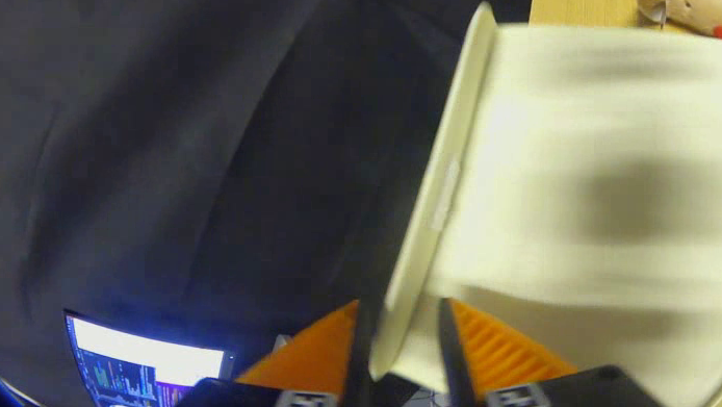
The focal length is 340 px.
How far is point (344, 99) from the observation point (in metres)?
0.727

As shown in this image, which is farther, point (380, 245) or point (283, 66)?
point (380, 245)

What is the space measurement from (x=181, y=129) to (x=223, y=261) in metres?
0.313

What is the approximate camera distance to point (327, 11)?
0.668 m

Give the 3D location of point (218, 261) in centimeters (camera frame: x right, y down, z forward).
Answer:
(-29.6, 14.4, 66.2)

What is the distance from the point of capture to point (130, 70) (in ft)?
1.681

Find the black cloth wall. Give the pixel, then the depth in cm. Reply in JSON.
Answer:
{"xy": [165, 91], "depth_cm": 55.8}

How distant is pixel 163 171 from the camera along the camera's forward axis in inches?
23.03

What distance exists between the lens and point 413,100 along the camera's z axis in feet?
2.601

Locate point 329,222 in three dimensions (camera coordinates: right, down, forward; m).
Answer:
(-0.071, 0.049, 0.761)

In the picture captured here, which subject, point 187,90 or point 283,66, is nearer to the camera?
point 187,90

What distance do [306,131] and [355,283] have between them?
0.423 metres

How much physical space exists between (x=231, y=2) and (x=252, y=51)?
5.67 inches

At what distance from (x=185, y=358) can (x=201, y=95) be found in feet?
1.970

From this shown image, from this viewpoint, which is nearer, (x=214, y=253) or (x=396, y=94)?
(x=214, y=253)

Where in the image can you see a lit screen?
(139, 376)

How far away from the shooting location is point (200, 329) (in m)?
0.650

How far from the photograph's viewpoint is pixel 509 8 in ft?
2.243

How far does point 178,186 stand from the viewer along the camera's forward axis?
604mm
